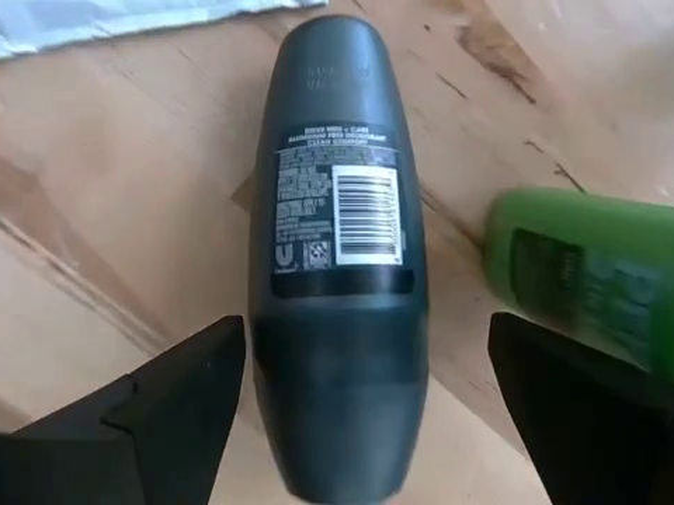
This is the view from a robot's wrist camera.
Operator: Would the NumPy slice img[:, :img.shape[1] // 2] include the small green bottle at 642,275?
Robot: No
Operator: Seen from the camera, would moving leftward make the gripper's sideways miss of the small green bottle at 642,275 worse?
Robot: Yes
